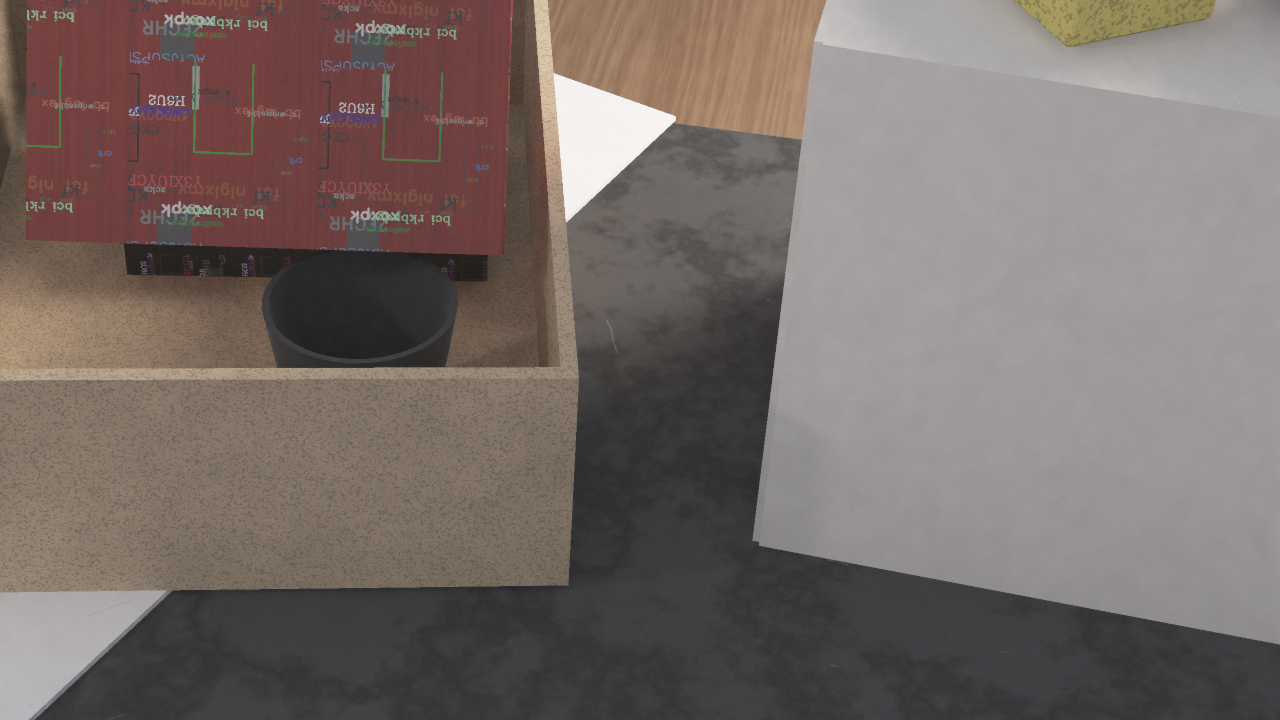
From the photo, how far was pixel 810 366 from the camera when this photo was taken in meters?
0.93

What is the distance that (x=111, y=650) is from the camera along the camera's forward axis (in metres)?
0.93

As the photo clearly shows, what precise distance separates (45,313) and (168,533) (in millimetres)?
213

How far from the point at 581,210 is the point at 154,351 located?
10.04 inches

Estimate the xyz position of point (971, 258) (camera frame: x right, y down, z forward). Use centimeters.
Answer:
(13.4, -4.1, 88.2)

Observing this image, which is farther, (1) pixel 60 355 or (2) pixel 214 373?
(1) pixel 60 355

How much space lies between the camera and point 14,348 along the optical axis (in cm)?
107.5

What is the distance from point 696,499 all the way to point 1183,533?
224 millimetres

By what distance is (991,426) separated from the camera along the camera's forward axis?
933mm

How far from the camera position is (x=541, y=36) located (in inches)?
43.62

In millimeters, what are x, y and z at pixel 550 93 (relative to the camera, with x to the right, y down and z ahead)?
(-44, -130, 1066)

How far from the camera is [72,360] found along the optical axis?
1070 mm

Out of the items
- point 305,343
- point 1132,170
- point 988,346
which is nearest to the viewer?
point 1132,170

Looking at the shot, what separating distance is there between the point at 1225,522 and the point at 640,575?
0.26 m

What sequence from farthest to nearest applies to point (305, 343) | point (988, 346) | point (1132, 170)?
point (305, 343), point (988, 346), point (1132, 170)

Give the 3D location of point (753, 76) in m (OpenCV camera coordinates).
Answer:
(0.132, -0.330, 2.533)

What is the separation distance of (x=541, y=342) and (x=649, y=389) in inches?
2.45

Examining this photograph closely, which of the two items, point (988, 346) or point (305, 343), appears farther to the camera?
point (305, 343)

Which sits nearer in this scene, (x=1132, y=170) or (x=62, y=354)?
(x=1132, y=170)

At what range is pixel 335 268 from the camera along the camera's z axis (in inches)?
39.87

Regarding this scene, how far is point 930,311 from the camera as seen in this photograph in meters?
0.90

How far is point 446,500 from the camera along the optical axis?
93.5 centimetres

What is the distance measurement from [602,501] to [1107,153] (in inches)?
12.03
